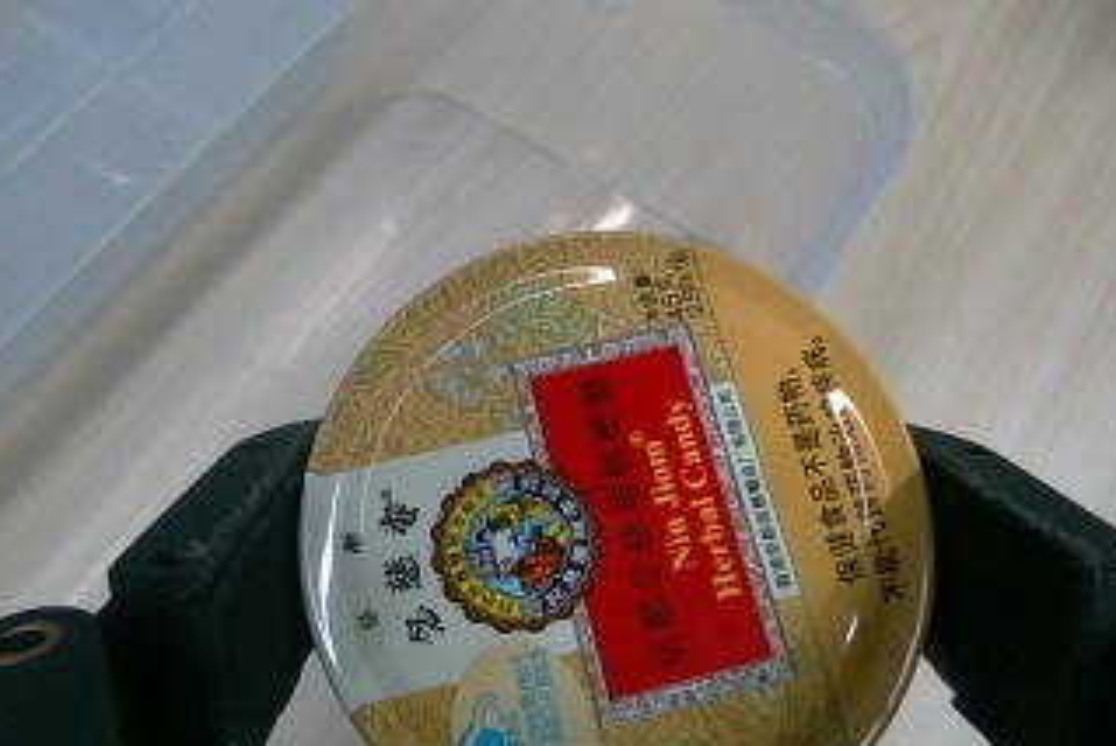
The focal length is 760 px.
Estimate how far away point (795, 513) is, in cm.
8.1
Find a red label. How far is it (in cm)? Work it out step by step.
Pixel: (673, 604)
Edge pixels: (608, 361), (690, 676)
Span in the image = √((690 - 608)² + (676 - 361)²) = 325 px
Real span ≈ 3.4 cm
Distance from the camera = focal length · real span / span in the image = 760 · 3.4 / 325 = 8.0 cm
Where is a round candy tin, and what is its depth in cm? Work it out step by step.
Pixel: (620, 527)
Edge pixels: (306, 535), (928, 535)
Span in the image = 928 - 306 = 622 px
Real span ≈ 6.6 cm
Distance from the camera = focal length · real span / span in the image = 760 · 6.6 / 622 = 8.1 cm
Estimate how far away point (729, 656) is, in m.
0.078
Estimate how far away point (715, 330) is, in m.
0.084
